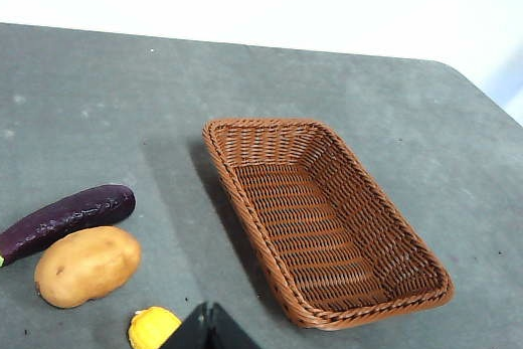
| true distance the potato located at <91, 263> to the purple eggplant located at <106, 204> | 0.092 m. |
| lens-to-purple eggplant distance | 0.458 m. |
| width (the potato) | 0.060 m. |
